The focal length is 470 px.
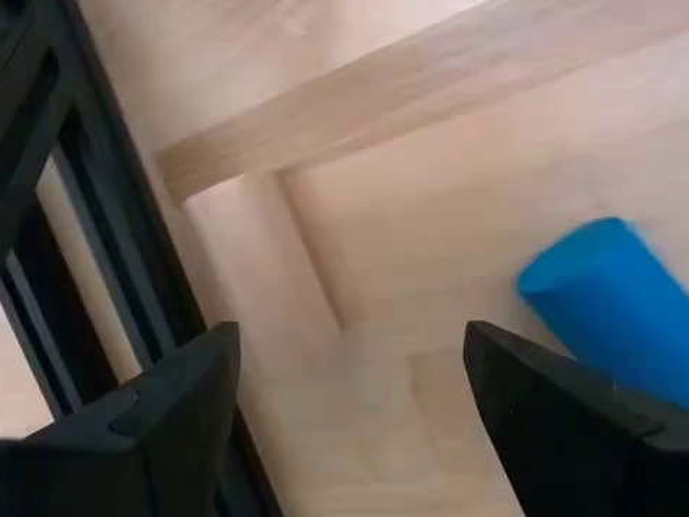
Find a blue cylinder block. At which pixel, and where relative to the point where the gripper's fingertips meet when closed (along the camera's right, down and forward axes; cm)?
(632, 333), offset (7.1, -0.1, 1.2)

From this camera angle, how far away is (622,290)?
0.394 ft

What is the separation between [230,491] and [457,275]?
12.6 centimetres

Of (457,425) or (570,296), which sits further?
(457,425)

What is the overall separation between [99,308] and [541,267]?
0.179 m

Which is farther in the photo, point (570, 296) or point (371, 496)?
point (371, 496)

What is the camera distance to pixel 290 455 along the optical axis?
0.193m

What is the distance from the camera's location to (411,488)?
0.597 ft

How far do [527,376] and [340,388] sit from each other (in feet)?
0.350

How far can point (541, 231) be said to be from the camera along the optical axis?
0.145m

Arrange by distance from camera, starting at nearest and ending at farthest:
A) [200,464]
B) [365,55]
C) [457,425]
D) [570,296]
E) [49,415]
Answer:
[200,464] < [570,296] < [365,55] < [457,425] < [49,415]

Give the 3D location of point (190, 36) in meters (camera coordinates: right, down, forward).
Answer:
(-0.054, -0.077, 0.157)

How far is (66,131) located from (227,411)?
12.7cm

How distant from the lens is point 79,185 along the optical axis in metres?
0.166

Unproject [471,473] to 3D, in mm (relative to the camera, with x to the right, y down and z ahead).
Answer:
(46, 78, 173)

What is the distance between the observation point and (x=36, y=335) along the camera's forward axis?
19.4cm

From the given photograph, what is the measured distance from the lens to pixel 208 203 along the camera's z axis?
172 millimetres

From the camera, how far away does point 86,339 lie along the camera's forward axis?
201mm
